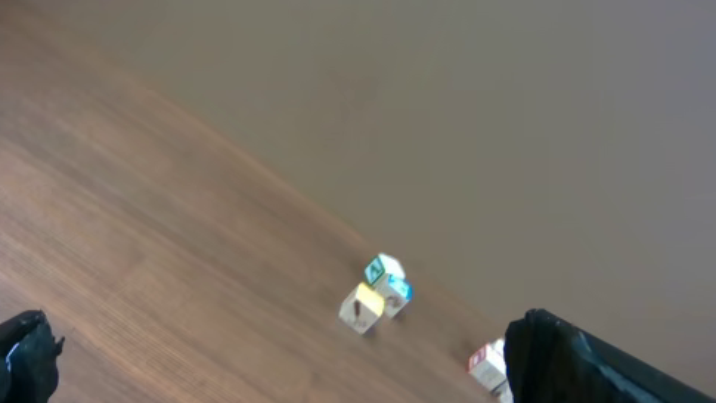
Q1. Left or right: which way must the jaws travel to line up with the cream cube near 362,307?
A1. right

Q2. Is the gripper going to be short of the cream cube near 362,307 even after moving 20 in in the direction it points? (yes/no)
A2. no

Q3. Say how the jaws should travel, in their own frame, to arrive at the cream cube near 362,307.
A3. right 2.8 in, down 9.9 in, forward 11.2 in

